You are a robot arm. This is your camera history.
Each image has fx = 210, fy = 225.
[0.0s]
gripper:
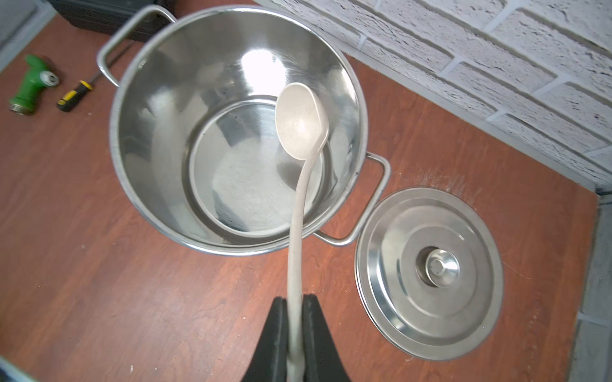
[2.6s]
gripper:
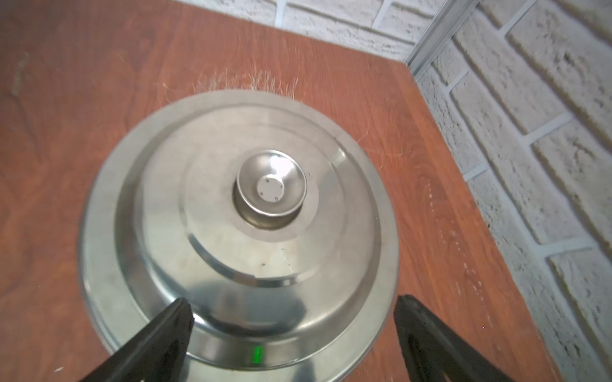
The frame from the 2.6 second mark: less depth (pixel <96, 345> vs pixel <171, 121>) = Pixel <96, 345>.
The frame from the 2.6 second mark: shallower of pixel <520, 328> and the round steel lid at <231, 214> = The round steel lid at <231, 214>.
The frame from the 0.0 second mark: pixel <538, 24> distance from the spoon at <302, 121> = 38.6 centimetres.
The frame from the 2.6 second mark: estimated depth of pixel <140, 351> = 6.7 centimetres.
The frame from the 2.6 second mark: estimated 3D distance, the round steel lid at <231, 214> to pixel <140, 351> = 9.3 centimetres.
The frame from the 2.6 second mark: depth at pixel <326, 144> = 21.9 centimetres.
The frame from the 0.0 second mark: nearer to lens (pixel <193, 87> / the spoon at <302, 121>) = The spoon at <302, 121>.
